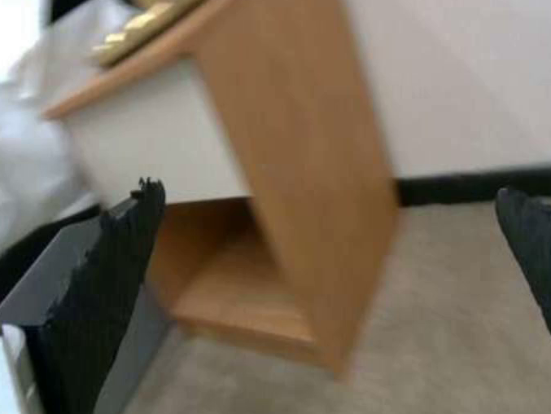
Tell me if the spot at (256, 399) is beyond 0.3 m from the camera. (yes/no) yes
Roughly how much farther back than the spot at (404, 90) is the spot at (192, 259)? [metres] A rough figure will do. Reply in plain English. Depth-wise, the spot at (192, 259) exceeds the spot at (404, 90) by 0.19 m.
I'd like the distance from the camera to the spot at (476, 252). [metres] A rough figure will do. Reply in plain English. From where the picture was taken, the spot at (476, 252) is about 0.65 m away.
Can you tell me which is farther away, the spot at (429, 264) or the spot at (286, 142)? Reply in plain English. Measured from the camera, the farther of the spot at (429, 264) and the spot at (286, 142) is the spot at (429, 264).
